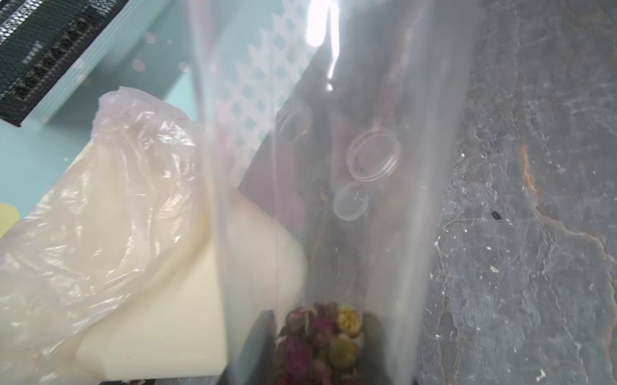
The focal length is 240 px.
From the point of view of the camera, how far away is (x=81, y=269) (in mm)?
142

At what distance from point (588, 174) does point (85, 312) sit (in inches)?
15.70

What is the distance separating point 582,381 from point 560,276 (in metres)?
0.067

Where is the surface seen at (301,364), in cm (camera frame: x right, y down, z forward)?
(-0.2, 4.5, 6.8)

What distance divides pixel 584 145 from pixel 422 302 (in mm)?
209

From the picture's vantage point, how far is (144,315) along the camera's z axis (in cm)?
19.1

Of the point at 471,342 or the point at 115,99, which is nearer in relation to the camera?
the point at 115,99

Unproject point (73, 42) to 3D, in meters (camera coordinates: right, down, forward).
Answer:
(-0.295, -0.177, 0.313)

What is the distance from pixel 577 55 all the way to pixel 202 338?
0.492m

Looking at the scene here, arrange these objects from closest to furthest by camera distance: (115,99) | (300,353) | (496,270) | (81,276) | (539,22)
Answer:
(300,353), (81,276), (115,99), (496,270), (539,22)

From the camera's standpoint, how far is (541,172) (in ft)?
0.751

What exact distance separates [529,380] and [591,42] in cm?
34.1

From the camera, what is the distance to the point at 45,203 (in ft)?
0.457

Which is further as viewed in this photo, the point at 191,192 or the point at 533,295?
the point at 533,295

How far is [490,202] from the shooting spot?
0.799ft

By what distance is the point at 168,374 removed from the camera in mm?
231

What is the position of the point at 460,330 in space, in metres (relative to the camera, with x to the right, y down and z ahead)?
(0.136, 0.115, 0.210)

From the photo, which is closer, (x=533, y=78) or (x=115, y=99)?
(x=115, y=99)

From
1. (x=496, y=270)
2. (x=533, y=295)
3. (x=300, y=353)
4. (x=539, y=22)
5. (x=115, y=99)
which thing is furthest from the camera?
(x=539, y=22)

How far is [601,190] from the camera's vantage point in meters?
0.196

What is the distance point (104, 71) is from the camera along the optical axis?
468 millimetres

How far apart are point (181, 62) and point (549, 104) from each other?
0.648 m

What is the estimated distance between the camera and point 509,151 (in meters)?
0.256
